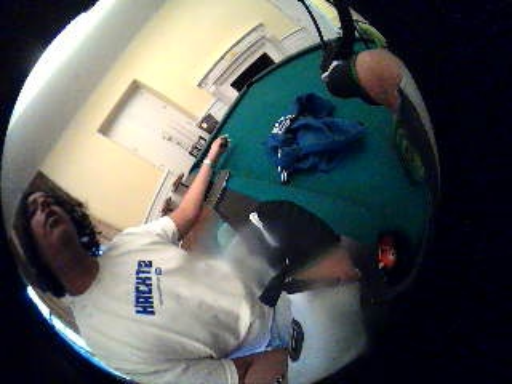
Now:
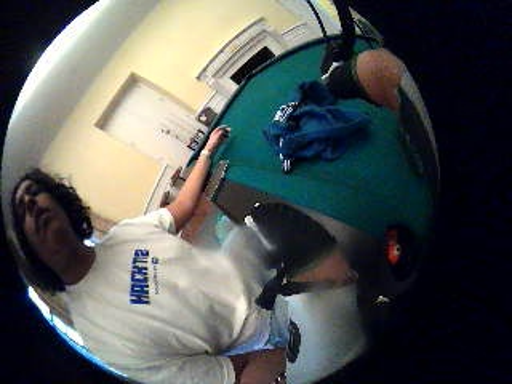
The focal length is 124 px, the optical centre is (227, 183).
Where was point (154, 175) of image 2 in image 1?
[156, 181]
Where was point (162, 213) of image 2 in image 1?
[164, 222]
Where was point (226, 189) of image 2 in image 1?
[227, 199]
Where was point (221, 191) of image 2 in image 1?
[223, 200]
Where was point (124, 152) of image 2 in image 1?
[126, 159]
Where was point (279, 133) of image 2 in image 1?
[277, 145]
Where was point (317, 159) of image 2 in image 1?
[313, 171]
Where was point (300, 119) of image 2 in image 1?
[297, 131]
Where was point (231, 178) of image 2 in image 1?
[232, 188]
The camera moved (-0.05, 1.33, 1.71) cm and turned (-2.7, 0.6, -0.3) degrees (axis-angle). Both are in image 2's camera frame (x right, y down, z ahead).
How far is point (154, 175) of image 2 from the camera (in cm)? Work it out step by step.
Same point in image 1: (156, 181)
Lens distortion: too large to triangulate
Depth ≈ 231.7 cm
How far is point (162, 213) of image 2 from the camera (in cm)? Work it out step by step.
Same point in image 1: (164, 222)
Lens distortion: too large to triangulate
Depth ≈ 42.8 cm
